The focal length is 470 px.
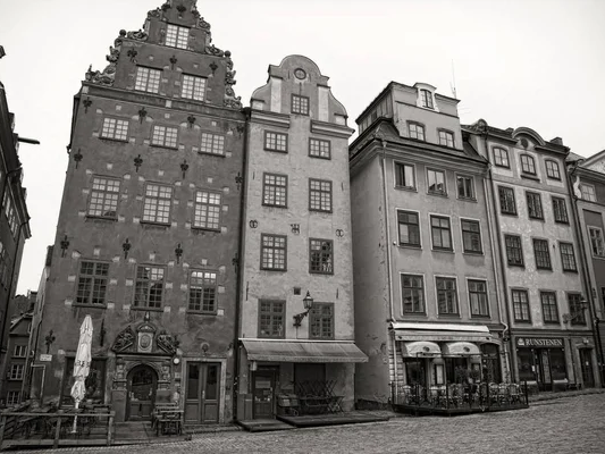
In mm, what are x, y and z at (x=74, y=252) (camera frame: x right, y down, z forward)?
(-9862, 1103, 20057)

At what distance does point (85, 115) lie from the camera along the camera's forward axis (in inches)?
858

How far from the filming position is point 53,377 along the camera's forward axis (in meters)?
18.3

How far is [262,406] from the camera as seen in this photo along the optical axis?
69.9 ft

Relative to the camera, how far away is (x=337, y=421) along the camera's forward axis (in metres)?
19.0

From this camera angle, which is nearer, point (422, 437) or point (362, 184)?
point (422, 437)

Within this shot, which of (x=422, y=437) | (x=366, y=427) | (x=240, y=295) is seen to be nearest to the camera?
(x=422, y=437)

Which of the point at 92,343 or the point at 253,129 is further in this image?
the point at 253,129

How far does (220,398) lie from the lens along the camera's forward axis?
2066 cm

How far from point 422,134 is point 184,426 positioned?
831 inches

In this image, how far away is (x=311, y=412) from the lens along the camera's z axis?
21172 mm

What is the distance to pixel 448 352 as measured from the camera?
2394 cm

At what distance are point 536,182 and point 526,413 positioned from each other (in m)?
17.2

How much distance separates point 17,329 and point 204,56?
42.9 m

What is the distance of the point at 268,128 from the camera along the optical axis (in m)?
25.2

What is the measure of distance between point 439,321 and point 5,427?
1993 centimetres

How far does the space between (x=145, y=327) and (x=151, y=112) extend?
10.4 metres

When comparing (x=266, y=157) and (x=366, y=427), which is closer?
(x=366, y=427)

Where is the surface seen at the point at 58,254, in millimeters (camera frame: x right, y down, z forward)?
(-10459, 1190, 19871)

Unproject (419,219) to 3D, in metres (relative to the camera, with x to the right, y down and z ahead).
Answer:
(6.64, -0.42, 26.87)

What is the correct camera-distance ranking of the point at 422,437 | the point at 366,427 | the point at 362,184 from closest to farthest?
the point at 422,437 < the point at 366,427 < the point at 362,184

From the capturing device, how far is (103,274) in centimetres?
2026

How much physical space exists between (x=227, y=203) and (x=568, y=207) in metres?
23.6
